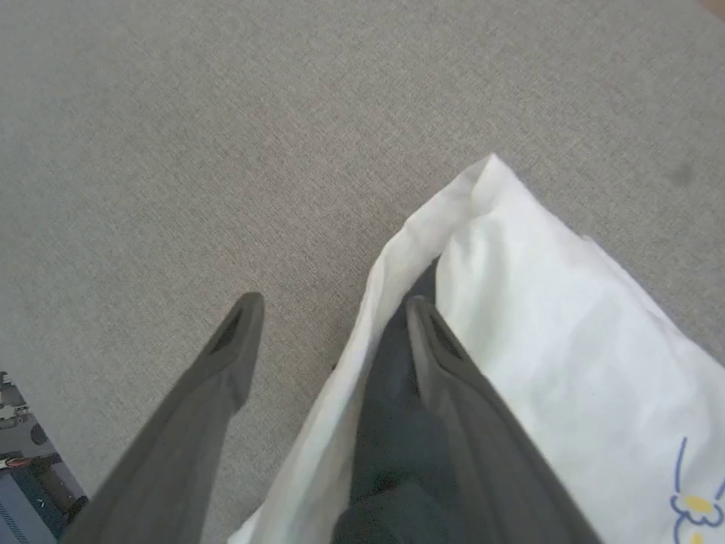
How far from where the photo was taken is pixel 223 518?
6.39 inches

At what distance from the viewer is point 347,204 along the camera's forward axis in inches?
7.20

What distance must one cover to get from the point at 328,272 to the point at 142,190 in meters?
0.112

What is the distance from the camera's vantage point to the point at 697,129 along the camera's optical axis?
19.4 centimetres

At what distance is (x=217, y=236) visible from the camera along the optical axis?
0.181 metres

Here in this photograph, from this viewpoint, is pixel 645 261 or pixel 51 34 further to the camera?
pixel 51 34

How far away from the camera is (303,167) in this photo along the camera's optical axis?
0.187 metres

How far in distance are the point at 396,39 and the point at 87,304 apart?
0.716ft

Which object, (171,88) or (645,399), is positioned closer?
(645,399)

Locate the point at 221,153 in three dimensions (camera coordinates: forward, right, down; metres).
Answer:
(0.189, -0.074, -0.063)

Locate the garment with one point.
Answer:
[554,339]

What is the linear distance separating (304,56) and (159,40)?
0.301ft

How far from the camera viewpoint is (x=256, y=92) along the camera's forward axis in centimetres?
19.6

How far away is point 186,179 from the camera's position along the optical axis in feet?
0.614

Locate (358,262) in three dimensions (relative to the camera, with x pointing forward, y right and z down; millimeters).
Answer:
(177, -2, -4)

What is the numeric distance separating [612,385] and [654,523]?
5.7cm

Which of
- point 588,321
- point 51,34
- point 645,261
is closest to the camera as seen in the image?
point 588,321

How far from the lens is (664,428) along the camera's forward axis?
15.0 centimetres
